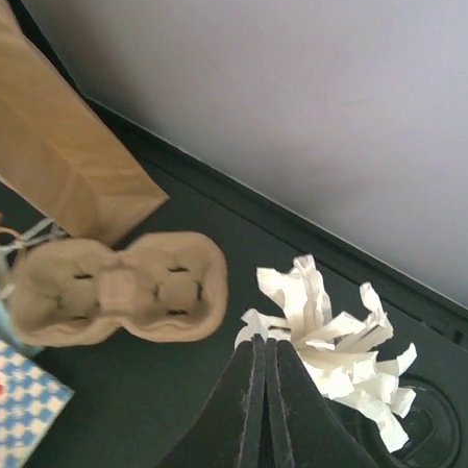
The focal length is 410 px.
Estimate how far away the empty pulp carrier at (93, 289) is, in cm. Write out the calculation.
Actual span ~ 21.7 cm
Edge pixels: (11, 293), (228, 284)
Span in the image = sqrt((228 - 11)**2 + (293 - 284)**2) = 217 px
Depth = focal length * actual span / span in the image = 410 * 21.7 / 217 = 41.0 cm
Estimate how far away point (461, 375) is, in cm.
41.6
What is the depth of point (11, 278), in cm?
45.5
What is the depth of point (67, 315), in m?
0.43
